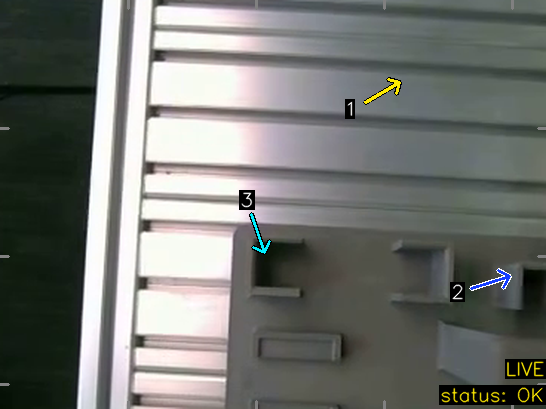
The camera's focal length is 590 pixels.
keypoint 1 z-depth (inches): 16
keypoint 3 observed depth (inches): 15
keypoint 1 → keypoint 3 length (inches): 6
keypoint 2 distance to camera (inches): 14
